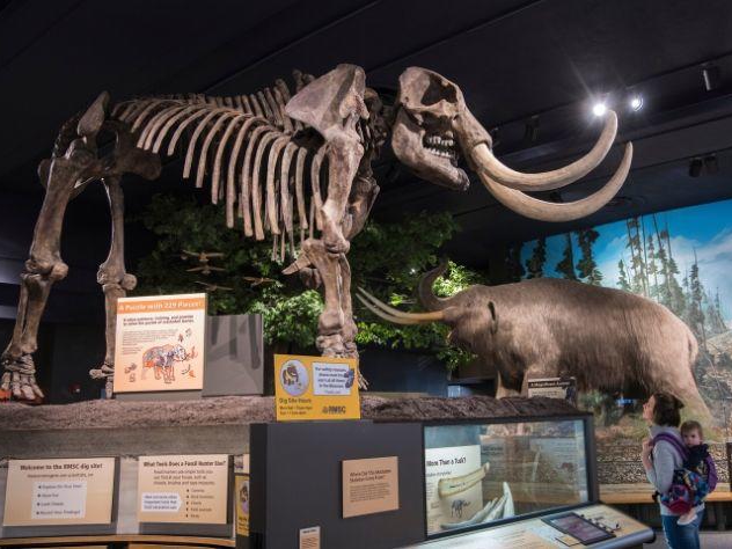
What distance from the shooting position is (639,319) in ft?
21.2

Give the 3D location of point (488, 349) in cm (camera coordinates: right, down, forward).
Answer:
(120, 74, 646)

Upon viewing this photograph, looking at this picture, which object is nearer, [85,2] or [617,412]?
[85,2]

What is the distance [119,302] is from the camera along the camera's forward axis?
3.77 m

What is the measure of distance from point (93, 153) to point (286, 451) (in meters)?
2.99

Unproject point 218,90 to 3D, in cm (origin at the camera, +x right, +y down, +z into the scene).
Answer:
(-127, -158, 563)

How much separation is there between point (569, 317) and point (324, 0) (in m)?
3.82

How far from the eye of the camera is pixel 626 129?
19.4ft

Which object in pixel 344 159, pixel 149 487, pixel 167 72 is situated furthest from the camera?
pixel 167 72

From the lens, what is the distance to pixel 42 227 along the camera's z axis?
13.5 ft

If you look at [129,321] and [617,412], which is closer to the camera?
[129,321]

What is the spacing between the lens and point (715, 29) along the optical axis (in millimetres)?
4704

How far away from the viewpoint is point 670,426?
3.74 meters

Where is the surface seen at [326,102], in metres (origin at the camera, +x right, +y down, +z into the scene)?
(-0.24, -1.04, 3.95)

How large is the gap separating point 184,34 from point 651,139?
408 centimetres

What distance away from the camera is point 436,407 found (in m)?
2.90

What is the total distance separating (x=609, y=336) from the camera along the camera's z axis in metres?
6.49

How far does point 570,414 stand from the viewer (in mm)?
3615

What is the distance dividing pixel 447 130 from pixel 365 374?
6.36 metres

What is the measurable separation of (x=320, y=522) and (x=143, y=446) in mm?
1398

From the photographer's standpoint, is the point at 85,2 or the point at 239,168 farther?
the point at 239,168

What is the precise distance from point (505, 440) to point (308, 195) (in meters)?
4.75

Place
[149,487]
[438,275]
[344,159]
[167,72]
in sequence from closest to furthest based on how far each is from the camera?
1. [149,487]
2. [344,159]
3. [167,72]
4. [438,275]
